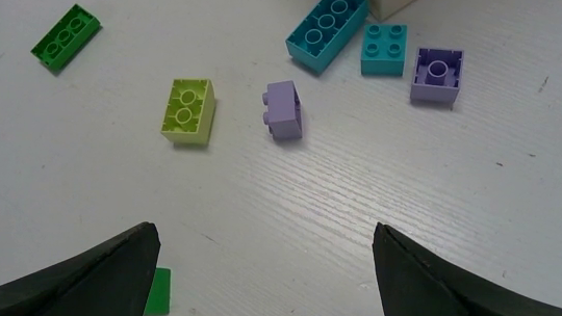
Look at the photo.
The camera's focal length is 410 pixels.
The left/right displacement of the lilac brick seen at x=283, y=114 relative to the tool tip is 0.6 cm right.
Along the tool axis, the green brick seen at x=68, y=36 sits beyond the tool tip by 26.4 cm.
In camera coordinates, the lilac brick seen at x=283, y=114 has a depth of 28.6 cm.
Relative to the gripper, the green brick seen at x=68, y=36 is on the left.
